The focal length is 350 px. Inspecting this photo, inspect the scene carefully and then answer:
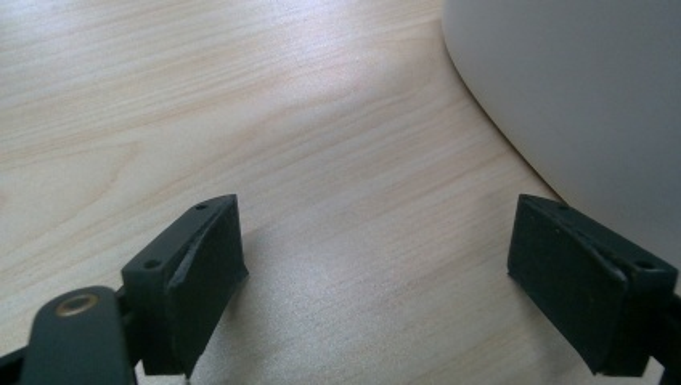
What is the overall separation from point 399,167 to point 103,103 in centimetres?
12.5

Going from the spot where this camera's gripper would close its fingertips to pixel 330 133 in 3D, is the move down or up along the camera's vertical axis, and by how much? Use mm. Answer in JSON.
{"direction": "up", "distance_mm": 31}

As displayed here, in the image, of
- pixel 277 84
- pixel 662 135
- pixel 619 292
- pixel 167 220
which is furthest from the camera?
pixel 277 84

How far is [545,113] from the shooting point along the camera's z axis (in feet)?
0.404

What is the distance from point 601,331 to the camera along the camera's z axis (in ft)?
0.221

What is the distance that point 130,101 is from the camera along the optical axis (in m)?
0.145

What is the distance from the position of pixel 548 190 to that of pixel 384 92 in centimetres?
7.5

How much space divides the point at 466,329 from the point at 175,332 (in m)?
0.085

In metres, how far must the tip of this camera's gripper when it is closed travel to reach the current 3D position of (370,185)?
0.021

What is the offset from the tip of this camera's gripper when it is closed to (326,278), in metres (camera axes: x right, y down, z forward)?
(-0.014, 0.021, 0.002)

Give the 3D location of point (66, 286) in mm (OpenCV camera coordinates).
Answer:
(-90, 31, 113)

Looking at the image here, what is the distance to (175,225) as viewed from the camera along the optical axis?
79mm

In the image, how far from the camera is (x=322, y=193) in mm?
130

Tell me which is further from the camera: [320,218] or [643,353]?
[320,218]

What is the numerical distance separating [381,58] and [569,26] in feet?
0.241

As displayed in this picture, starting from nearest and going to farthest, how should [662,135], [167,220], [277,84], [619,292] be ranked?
[619,292]
[662,135]
[167,220]
[277,84]

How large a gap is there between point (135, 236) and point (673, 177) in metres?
0.170

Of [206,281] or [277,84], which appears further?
[277,84]

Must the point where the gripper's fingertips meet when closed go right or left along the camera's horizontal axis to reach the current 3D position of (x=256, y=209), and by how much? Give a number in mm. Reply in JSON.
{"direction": "left", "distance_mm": 40}

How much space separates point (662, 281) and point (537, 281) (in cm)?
2.7

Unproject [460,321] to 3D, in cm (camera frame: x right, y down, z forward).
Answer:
(3.8, 4.1, 11.1)

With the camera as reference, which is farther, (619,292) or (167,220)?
(167,220)

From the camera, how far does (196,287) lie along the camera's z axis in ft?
0.235

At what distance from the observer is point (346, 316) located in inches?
4.36

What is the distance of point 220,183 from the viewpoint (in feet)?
0.429

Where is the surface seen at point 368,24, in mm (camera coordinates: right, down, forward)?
(13, -80, 166)

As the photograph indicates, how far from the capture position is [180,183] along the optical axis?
0.130 meters
